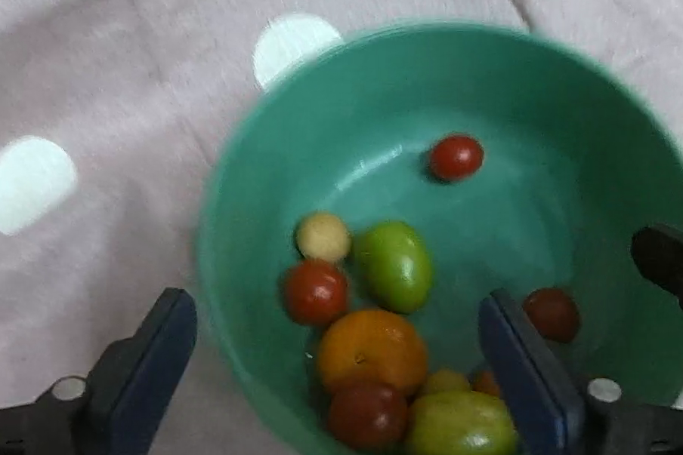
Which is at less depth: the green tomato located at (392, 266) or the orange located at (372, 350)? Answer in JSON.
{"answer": "orange"}
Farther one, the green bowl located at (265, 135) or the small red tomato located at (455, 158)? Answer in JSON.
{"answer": "small red tomato"}
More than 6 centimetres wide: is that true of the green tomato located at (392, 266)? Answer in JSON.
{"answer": false}
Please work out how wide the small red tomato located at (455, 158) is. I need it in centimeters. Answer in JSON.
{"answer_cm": 3.4}
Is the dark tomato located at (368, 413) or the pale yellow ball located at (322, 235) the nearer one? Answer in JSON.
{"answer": "dark tomato"}
